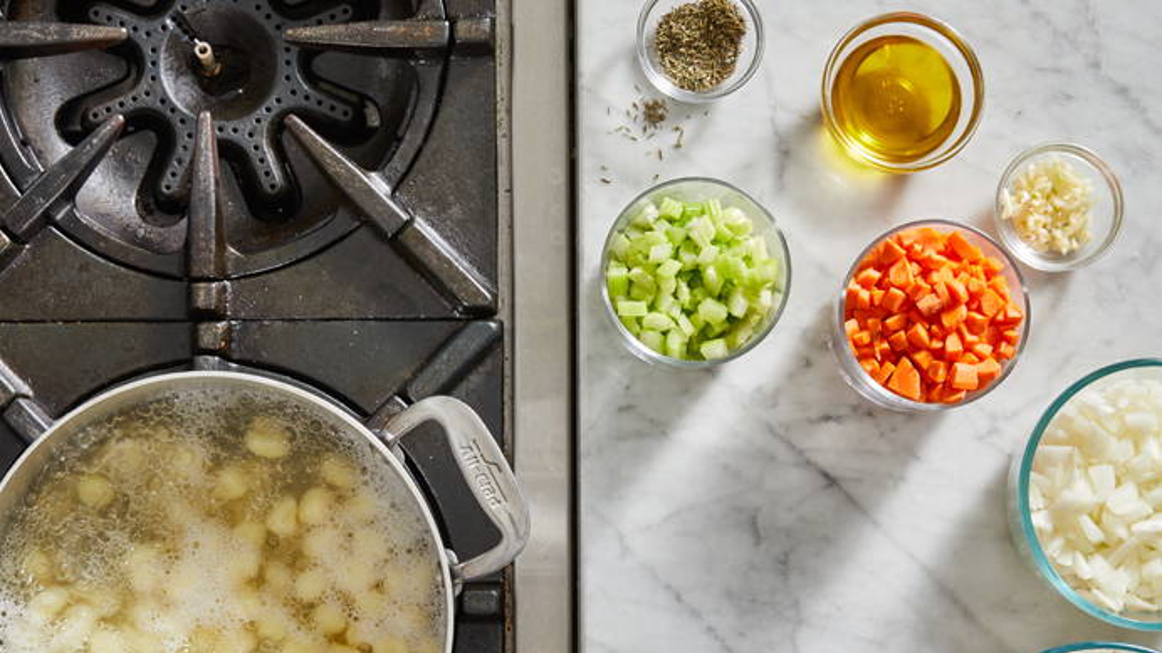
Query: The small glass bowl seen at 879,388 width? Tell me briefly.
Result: Approximately 10.1 centimetres.
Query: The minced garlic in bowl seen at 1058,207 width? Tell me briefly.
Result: Approximately 6.8 centimetres.
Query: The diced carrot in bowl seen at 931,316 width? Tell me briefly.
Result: Approximately 9.5 centimetres.
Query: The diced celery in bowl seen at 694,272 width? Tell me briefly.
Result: Approximately 9.9 centimetres.
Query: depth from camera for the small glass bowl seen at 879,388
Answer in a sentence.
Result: Its depth is about 94.5 centimetres.
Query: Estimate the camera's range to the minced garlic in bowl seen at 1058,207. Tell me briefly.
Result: Looks like 95.8 centimetres.
